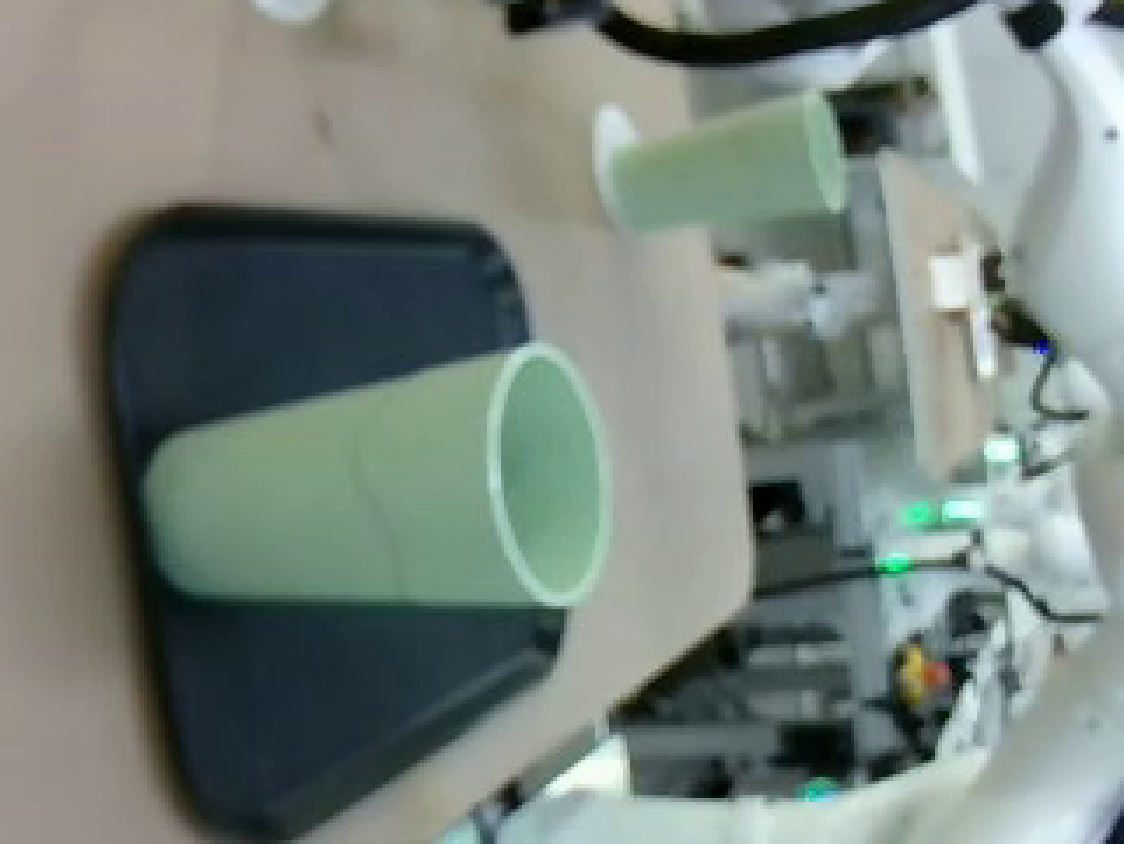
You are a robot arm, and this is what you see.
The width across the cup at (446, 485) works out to 7.3cm.
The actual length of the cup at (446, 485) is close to 17.2cm.
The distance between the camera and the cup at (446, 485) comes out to 39.0cm.
